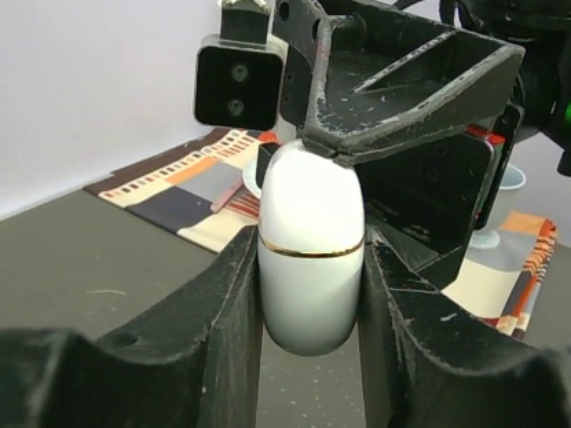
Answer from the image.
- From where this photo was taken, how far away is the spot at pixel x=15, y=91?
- 64.9 cm
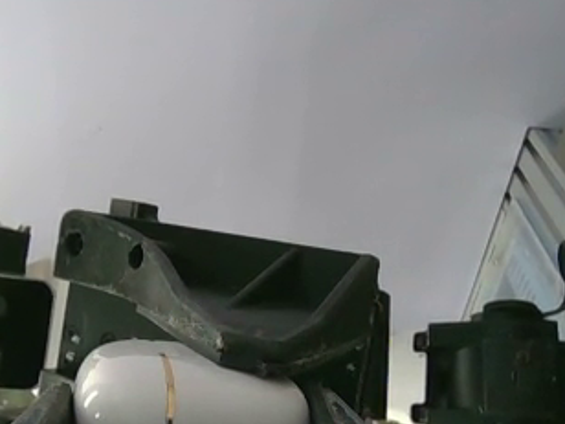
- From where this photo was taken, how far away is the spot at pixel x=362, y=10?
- 65.8 cm
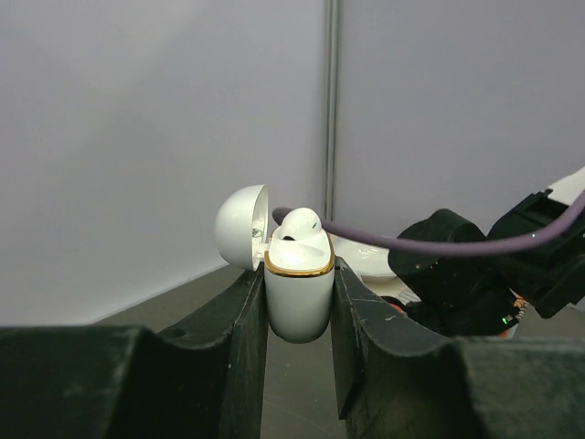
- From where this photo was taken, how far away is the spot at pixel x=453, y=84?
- 77.7 cm
